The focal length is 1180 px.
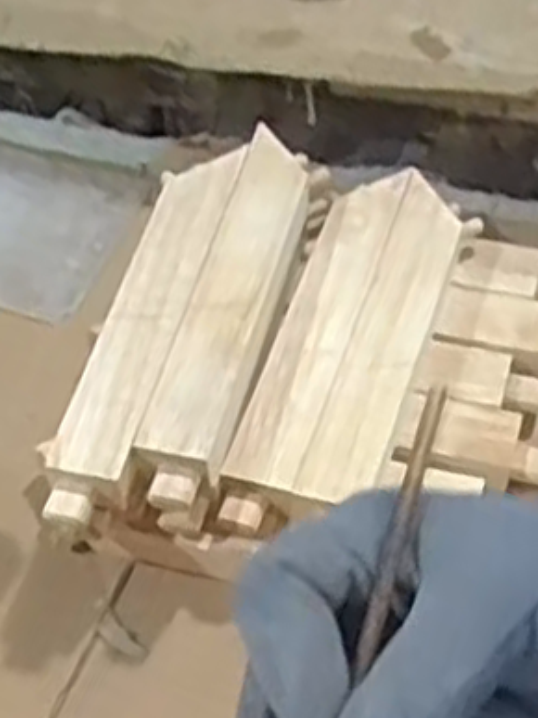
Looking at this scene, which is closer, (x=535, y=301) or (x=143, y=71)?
(x=535, y=301)

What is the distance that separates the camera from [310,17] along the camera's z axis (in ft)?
2.862

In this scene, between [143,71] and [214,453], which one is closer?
[214,453]

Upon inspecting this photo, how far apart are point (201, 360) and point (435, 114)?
0.985 feet

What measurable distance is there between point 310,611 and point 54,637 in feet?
1.479

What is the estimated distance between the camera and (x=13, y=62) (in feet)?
3.203

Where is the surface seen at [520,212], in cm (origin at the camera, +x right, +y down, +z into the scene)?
(18.1, -10.3, 88.2)

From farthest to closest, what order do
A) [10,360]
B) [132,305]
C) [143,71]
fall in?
[143,71] → [10,360] → [132,305]

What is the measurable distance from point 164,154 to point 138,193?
0.042 meters

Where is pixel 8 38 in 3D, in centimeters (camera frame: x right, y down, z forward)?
(-19.8, -23.9, 94.8)

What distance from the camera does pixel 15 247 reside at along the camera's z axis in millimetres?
900

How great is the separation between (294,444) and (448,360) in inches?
4.95

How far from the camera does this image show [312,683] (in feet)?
0.800

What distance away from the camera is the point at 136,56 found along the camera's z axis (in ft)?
2.956

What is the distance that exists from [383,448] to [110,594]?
0.183 metres

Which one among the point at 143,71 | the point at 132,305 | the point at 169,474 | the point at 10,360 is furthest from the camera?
the point at 143,71

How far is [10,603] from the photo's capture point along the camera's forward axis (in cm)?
69.0

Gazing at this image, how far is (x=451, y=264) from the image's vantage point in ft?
2.629

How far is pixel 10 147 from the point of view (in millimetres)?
983

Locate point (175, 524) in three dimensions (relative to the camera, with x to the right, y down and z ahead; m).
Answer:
(-0.053, 0.094, 0.666)

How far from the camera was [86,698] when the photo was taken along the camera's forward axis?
652mm

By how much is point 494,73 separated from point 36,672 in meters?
0.498

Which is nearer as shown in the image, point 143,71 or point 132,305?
point 132,305
